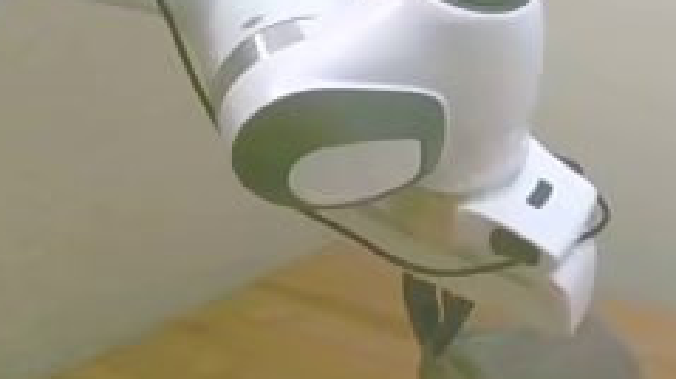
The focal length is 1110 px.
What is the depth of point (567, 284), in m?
0.674
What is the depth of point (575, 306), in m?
0.697
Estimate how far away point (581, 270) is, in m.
0.688
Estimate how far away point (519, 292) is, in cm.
70.9
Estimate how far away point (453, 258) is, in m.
0.716
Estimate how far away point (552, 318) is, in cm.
70.9
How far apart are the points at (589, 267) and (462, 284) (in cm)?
8.7
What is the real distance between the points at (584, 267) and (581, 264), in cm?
0.6
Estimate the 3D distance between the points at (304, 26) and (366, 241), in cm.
21.5
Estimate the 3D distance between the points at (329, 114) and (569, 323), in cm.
24.2
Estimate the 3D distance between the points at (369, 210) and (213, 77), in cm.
16.8
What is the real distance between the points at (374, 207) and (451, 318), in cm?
10.7
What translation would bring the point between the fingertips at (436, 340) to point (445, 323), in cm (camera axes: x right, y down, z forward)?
0.8, -2.0, -3.9
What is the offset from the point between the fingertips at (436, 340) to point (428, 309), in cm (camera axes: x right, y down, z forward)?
-0.4, -3.0, -4.1
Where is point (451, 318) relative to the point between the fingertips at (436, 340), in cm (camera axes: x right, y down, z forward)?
1.3, -2.5, -4.6
